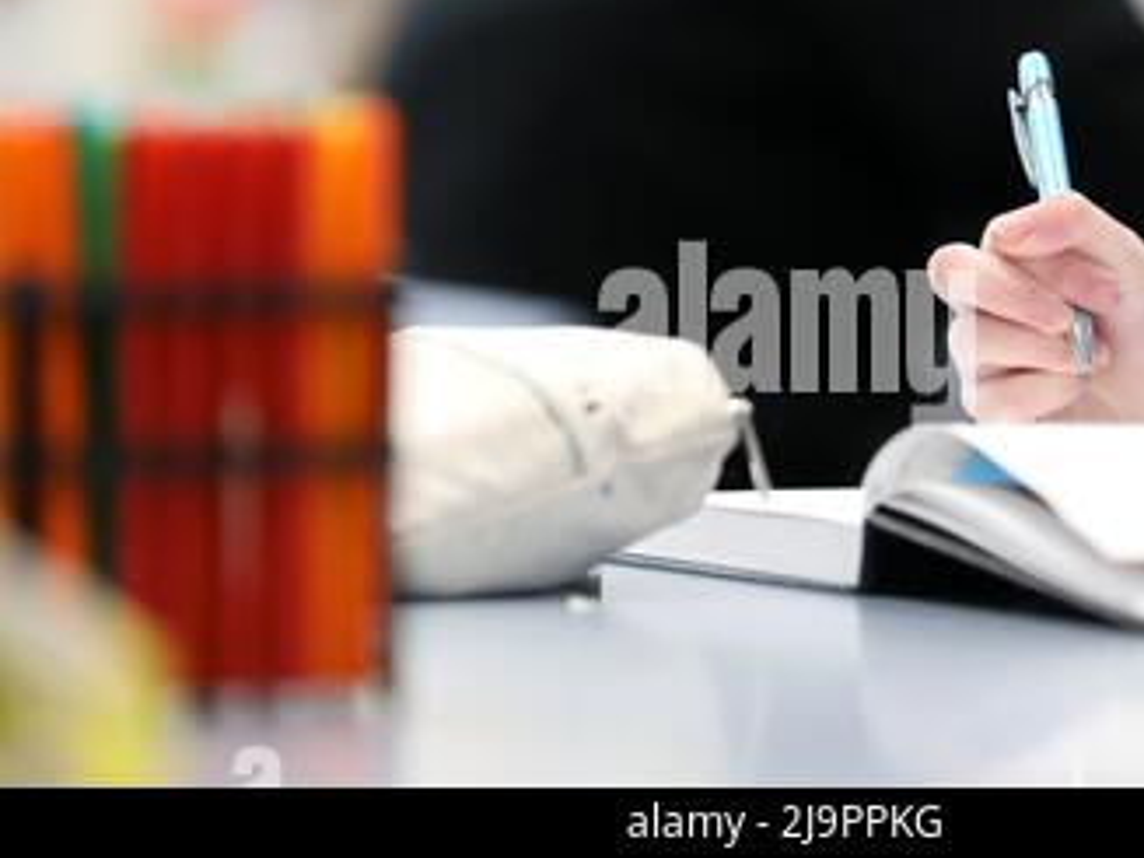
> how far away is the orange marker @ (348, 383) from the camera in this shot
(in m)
1.25m
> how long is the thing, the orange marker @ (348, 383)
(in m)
0.15m
